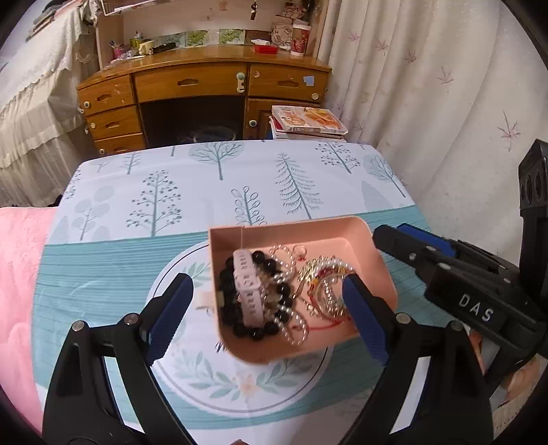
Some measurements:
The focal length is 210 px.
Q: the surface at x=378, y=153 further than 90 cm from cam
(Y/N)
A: N
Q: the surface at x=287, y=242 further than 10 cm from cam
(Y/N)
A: Y
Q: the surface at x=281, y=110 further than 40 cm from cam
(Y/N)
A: Y
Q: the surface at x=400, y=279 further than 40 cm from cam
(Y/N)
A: N
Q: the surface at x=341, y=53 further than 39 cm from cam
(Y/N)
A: Y
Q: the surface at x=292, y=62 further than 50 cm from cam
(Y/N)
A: Y
